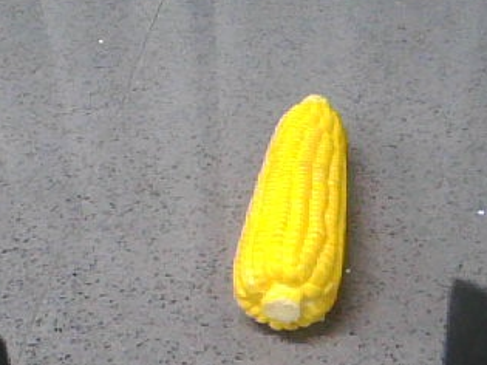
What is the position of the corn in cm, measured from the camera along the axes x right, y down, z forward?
(3.4, 3.8, 34.8)
